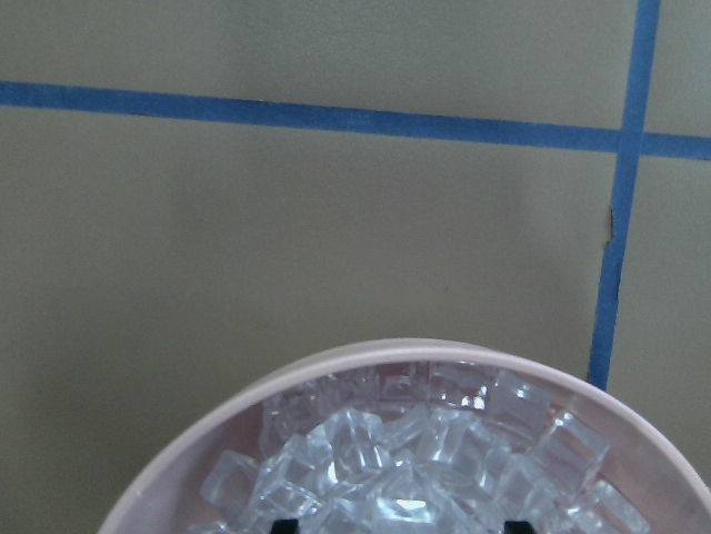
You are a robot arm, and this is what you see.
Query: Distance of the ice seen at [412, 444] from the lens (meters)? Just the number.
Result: 0.184
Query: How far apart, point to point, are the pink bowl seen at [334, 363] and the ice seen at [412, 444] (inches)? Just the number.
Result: 2.6
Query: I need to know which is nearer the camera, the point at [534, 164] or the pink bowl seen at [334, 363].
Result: pink bowl seen at [334, 363]
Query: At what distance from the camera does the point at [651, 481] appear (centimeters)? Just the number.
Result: 16.6
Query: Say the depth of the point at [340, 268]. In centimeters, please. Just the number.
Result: 23.0
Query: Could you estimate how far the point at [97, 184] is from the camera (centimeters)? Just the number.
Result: 22.1
